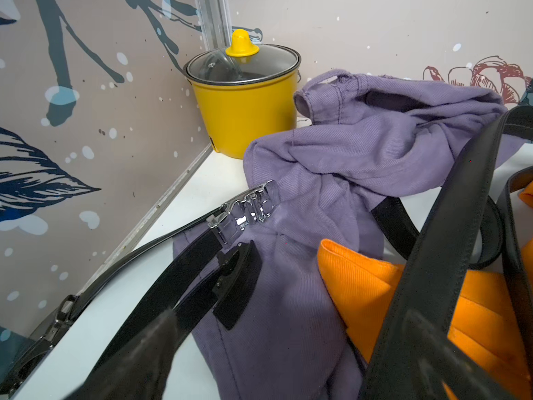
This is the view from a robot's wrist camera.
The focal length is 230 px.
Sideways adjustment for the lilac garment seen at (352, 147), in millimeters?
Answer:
Right 69 millimeters
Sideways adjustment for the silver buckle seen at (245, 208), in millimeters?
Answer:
Left 46 millimeters
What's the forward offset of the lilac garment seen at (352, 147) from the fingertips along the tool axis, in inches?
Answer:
About 7.1 inches
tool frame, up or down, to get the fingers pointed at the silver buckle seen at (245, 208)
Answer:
Down
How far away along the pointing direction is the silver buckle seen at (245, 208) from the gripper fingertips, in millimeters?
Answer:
About 154 millimeters
